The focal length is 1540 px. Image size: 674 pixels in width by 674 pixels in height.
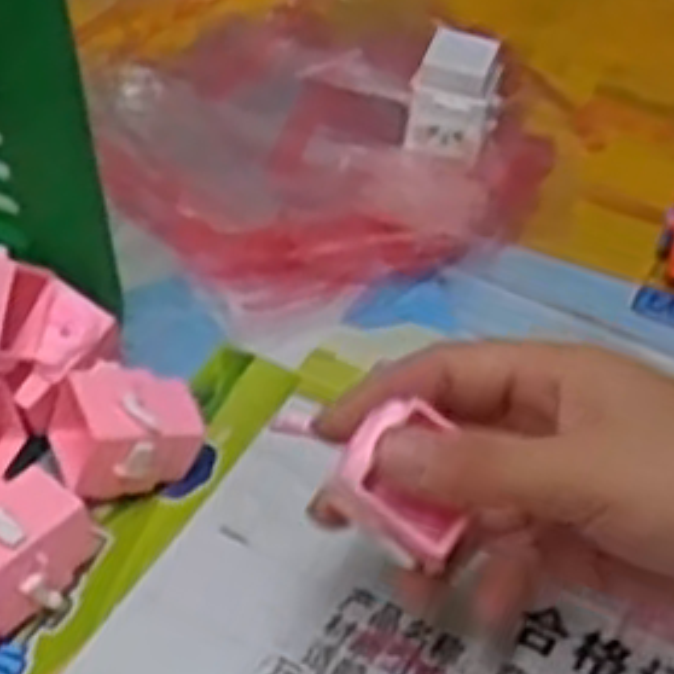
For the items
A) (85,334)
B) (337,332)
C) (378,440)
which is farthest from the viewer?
(337,332)

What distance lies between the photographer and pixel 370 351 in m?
0.594

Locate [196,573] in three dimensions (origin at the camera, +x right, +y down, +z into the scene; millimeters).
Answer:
(-48, 81, 528)

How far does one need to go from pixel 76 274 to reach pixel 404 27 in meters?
0.252

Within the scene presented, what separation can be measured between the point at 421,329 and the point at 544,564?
15.1cm

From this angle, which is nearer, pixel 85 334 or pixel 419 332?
pixel 85 334

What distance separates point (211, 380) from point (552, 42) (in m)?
0.236

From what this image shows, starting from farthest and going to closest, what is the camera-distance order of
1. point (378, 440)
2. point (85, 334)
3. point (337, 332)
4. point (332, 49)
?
1. point (332, 49)
2. point (337, 332)
3. point (85, 334)
4. point (378, 440)

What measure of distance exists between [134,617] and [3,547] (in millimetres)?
54

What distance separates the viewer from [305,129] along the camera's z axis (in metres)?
0.658

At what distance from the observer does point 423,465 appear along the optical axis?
419 millimetres

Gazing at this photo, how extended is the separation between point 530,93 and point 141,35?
0.614 feet

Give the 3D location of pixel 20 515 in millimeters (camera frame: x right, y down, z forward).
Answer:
(-103, 58, 497)

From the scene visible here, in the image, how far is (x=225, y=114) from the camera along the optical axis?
0.652m

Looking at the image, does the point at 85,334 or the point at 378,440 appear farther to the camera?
the point at 85,334

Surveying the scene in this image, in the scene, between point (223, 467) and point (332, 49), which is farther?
point (332, 49)

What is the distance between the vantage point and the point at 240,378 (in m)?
0.590

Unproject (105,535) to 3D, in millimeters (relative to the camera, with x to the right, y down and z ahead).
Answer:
(-81, 69, 536)

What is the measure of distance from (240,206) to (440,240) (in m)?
0.081

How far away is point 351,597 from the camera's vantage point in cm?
51.6

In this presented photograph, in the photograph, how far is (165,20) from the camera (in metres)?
0.735

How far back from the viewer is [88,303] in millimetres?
530

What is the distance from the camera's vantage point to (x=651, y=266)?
625 millimetres
